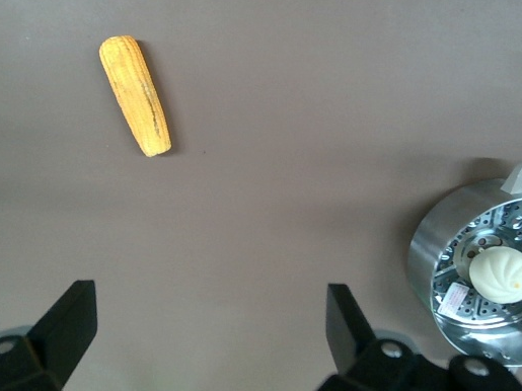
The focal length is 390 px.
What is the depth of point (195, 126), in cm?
52.8
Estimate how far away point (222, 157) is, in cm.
53.7
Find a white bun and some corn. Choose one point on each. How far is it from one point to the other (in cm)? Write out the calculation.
White bun: at (499, 272), depth ≈ 51.3 cm
Corn: at (135, 95), depth ≈ 47.5 cm
Offset across the image ≈ 52.1 cm
Depth offset = 51.3 - 47.5 = 3.8 cm
Distance = √(offset across the image² + depth offset²) = √(52.1² + 3.8²) = 52.2 cm
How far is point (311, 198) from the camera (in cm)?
54.7
